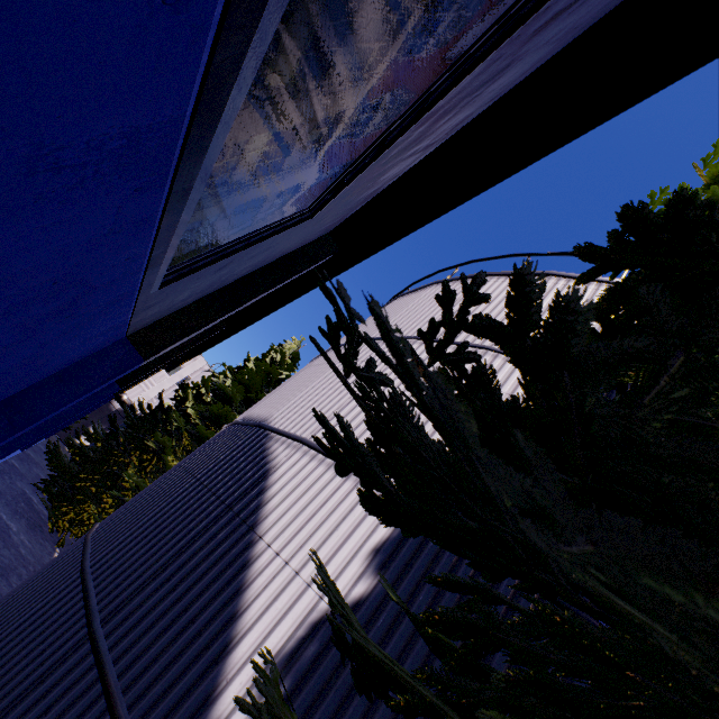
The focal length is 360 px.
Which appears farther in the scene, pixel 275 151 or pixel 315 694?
pixel 315 694

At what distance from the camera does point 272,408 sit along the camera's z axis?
733 centimetres

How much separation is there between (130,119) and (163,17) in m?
0.43

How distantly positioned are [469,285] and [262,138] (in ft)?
6.68

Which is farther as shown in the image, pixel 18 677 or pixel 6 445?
pixel 6 445

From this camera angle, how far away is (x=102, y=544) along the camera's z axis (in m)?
5.49

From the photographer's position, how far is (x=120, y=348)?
602cm

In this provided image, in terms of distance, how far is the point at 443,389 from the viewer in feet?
1.79

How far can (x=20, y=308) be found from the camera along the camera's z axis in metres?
2.40

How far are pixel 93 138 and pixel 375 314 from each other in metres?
1.43

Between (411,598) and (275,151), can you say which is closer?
(275,151)

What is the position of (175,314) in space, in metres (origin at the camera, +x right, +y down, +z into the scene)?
(-3.36, -0.83, 6.57)

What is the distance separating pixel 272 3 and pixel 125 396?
4228 cm

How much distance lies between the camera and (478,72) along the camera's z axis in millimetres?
3254

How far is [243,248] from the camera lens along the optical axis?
190 inches

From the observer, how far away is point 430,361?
53.4 inches

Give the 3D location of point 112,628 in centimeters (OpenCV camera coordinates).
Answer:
(-265, 289, 387)

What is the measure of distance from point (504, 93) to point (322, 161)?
316cm

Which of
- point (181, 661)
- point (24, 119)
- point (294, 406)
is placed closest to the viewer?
point (24, 119)

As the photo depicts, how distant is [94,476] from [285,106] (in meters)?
18.9

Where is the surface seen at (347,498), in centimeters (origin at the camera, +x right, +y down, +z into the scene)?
(-14, 169, 439)

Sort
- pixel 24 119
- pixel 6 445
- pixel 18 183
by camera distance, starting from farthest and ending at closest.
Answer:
pixel 6 445, pixel 18 183, pixel 24 119

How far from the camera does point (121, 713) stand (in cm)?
313
